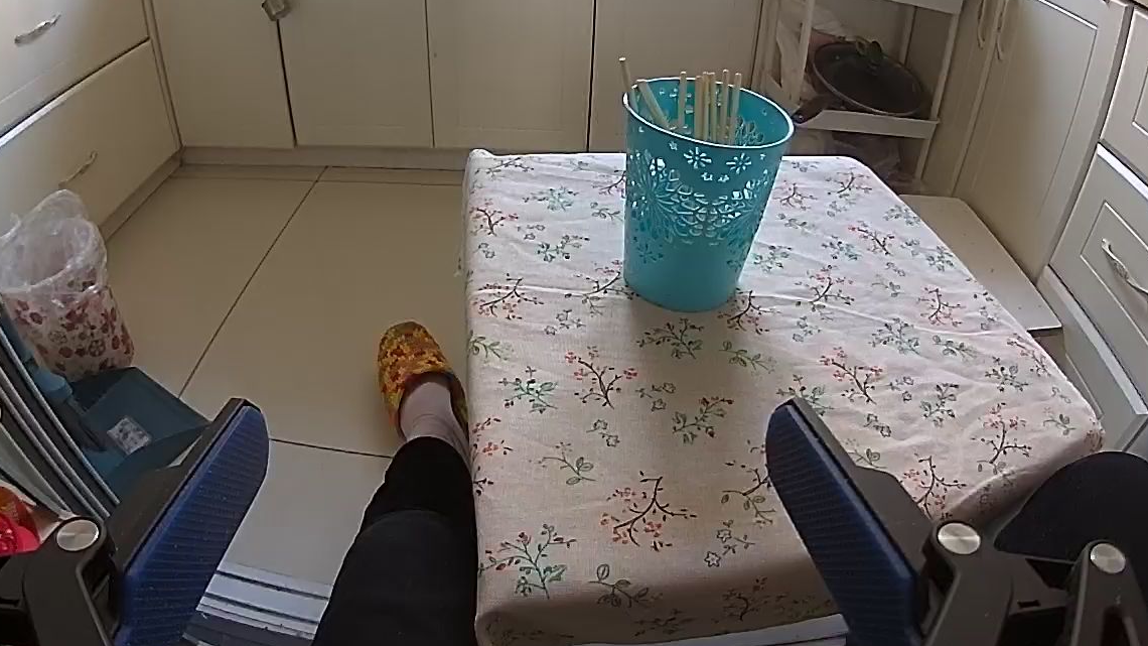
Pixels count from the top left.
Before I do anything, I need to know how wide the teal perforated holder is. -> 113 millimeters
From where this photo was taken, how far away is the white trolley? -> 1080 millimeters
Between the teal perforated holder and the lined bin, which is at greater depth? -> the lined bin
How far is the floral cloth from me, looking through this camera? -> 433 millimeters
